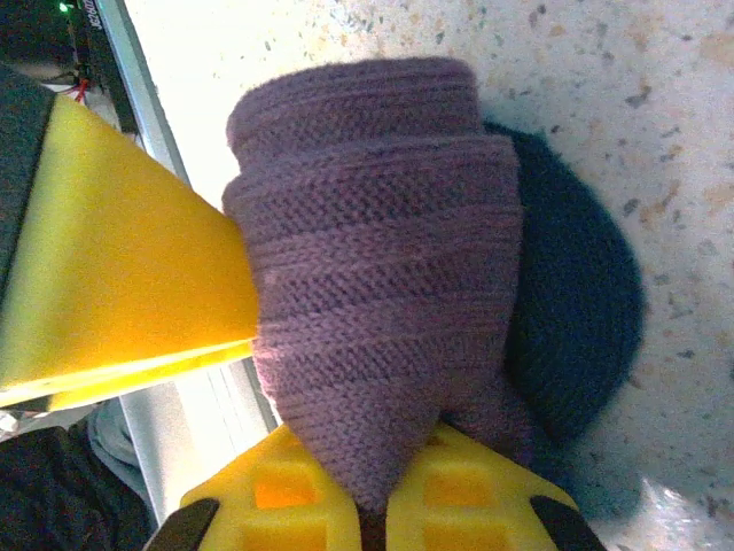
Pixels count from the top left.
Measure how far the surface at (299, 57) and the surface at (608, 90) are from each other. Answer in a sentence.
Measured point to point, the surface at (299, 57) and the surface at (608, 90) are 3.8 in apart.
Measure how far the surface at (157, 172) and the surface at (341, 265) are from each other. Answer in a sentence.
Measured point to point, the surface at (157, 172) and the surface at (341, 265) are 1.1 in apart.
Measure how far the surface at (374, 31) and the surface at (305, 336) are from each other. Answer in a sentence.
Measured point to point, the surface at (374, 31) and the surface at (305, 336) are 3.3 in apart.
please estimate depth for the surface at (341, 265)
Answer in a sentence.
The distance between the lens and the surface at (341, 265) is 2.7 in.
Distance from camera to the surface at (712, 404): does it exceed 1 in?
Yes
